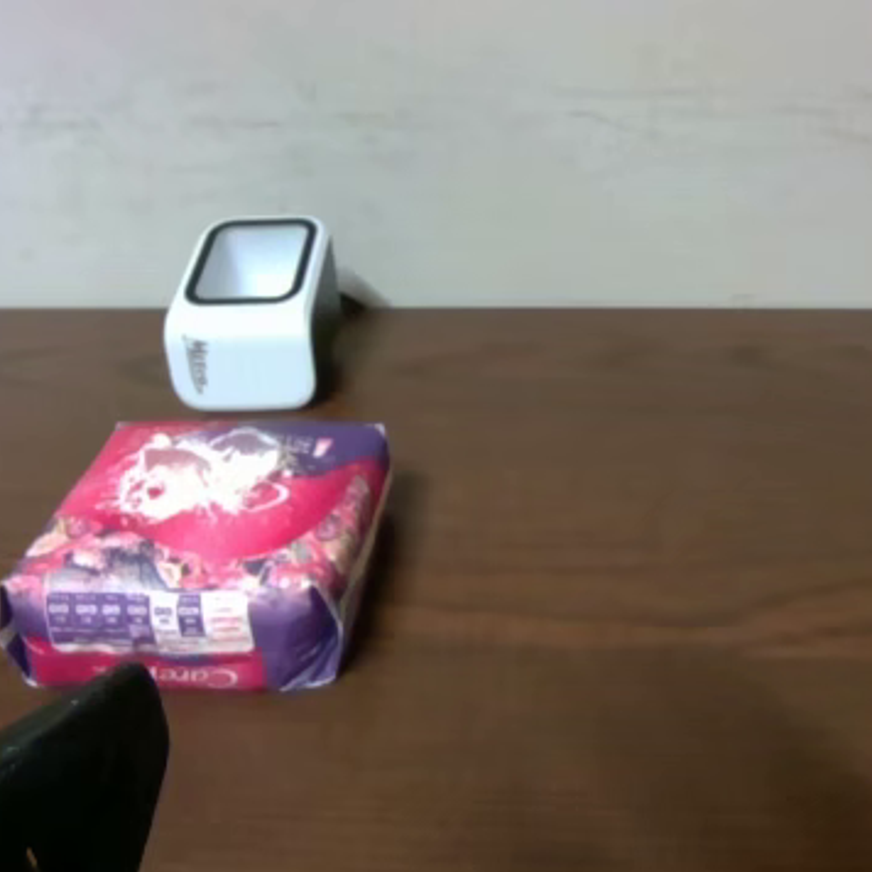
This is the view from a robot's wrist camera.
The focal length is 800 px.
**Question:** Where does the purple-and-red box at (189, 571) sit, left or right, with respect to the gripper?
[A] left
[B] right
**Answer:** [A] left

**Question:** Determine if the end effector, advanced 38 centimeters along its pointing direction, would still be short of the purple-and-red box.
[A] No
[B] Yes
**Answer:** [A] No

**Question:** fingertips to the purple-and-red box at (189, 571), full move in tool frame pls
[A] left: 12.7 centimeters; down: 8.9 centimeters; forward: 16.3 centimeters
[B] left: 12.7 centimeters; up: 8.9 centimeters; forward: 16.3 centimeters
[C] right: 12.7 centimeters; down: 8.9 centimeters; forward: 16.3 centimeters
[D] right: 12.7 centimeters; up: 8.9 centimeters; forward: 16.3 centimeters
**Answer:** [A] left: 12.7 centimeters; down: 8.9 centimeters; forward: 16.3 centimeters

